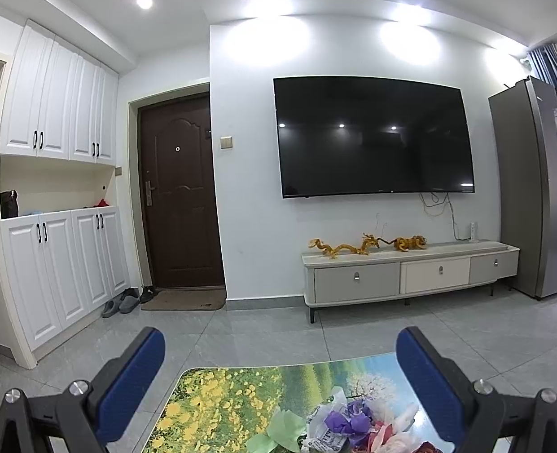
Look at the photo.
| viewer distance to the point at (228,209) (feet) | 6.6 |
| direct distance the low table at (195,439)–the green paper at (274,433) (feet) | 0.5 |
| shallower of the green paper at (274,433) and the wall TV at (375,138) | green paper |
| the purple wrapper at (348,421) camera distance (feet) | 1.0 |
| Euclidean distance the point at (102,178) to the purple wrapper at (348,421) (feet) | 9.7 |
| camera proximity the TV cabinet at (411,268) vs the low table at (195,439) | low table |
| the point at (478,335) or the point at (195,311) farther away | point at (195,311) |
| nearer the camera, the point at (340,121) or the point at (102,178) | point at (340,121) |
